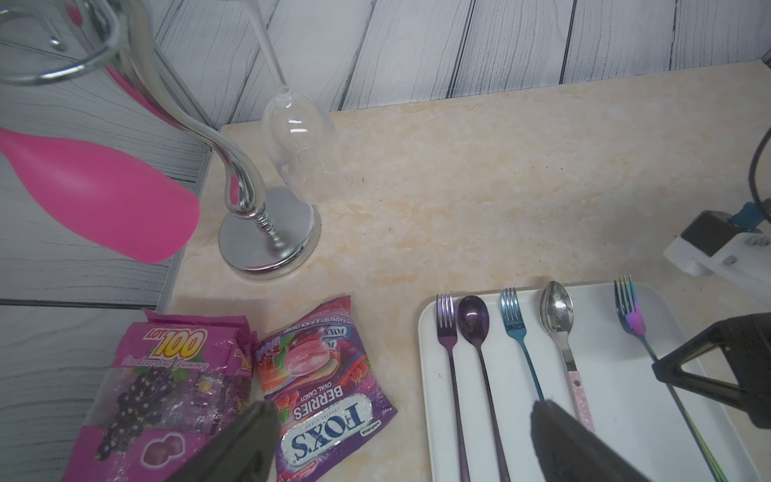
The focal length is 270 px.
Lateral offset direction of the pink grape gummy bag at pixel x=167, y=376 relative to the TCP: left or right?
Pretty sure it's left.
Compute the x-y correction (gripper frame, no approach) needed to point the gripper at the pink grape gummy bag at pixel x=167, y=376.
Go 22.4 centimeters left and 13.3 centimeters down.
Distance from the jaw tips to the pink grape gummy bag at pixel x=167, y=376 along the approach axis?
12.4 centimeters or so.
